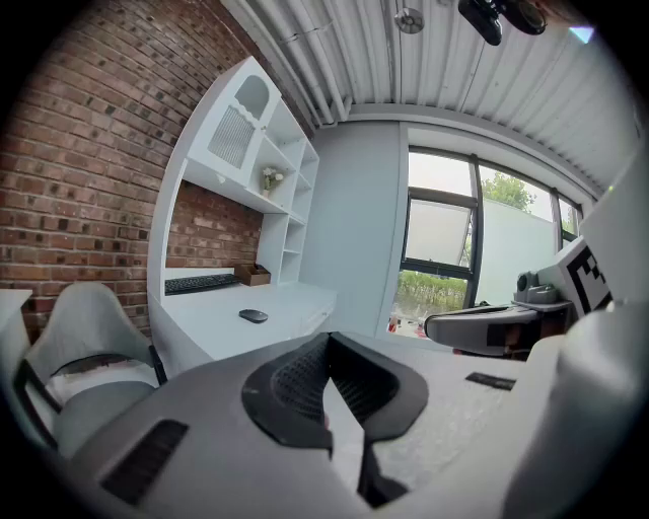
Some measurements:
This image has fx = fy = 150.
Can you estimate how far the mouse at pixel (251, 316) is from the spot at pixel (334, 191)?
4.7 feet.
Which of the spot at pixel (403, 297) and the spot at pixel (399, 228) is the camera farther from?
The spot at pixel (403, 297).
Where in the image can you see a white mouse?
This image doesn't seem to have a white mouse in it.
